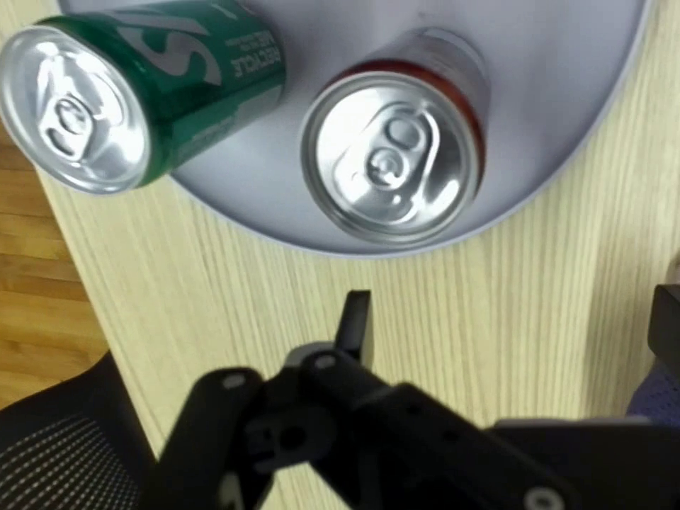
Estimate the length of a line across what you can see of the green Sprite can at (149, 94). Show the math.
Real size ≈ 11.0 cm
Opposite edges: (1, 116), (283, 76)
Size in pixels = sqrt((283 - 1)^2 + (116 - 76)^2) = 285 px
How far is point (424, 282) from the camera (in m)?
0.292
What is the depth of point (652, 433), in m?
0.095
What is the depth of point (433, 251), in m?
0.281
